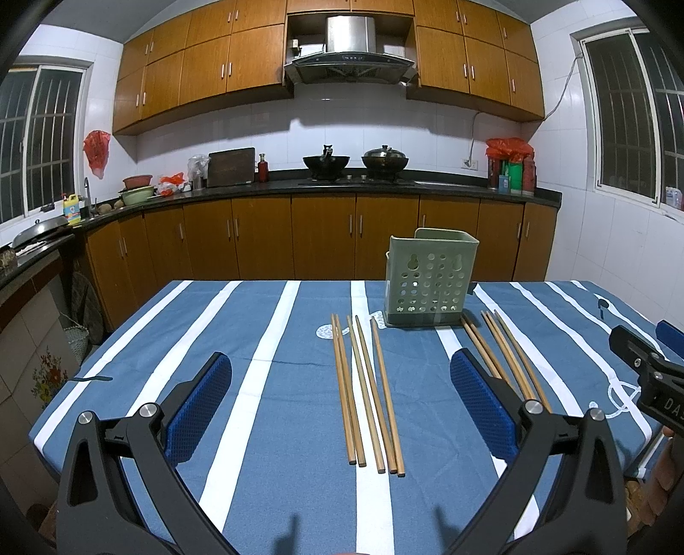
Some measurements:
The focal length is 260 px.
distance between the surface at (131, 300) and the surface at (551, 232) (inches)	124
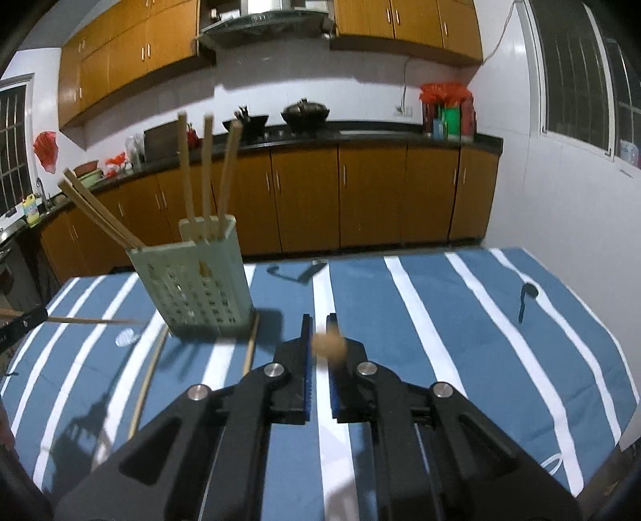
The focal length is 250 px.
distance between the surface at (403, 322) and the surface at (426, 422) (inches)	11
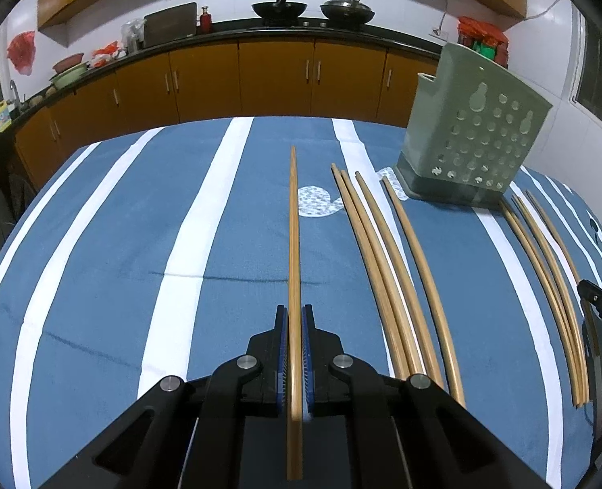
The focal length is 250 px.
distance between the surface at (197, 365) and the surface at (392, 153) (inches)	11
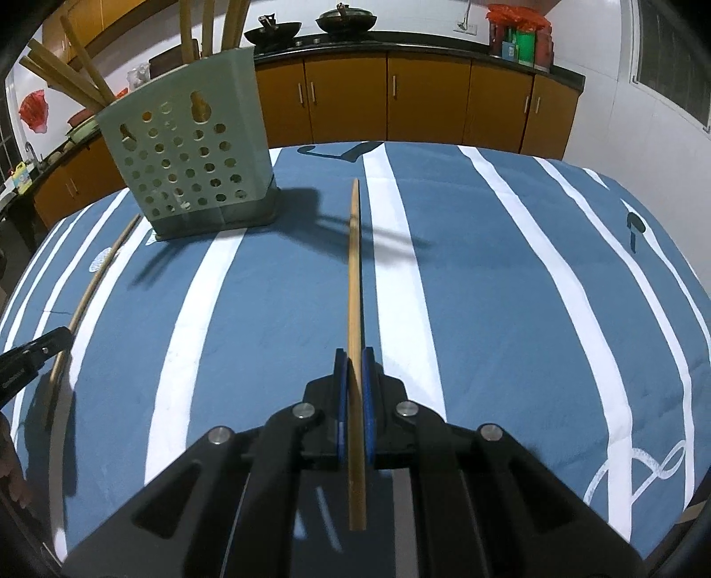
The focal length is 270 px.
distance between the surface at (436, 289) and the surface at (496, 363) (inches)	2
